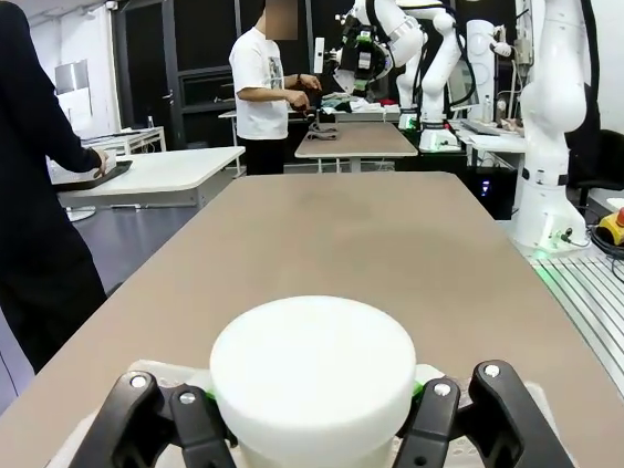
sensor-to-point at (45,170) distance: 921 mm
sensor-to-point at (4,9) distance: 617 mm
sensor-to-point at (487,225) distance: 668 mm
sensor-to-point at (136,54) distance: 4596 mm
sensor-to-point at (9,257) distance: 856 mm
sensor-to-point at (621,30) distance: 2280 mm
measured depth of the point at (243,19): 4344 mm
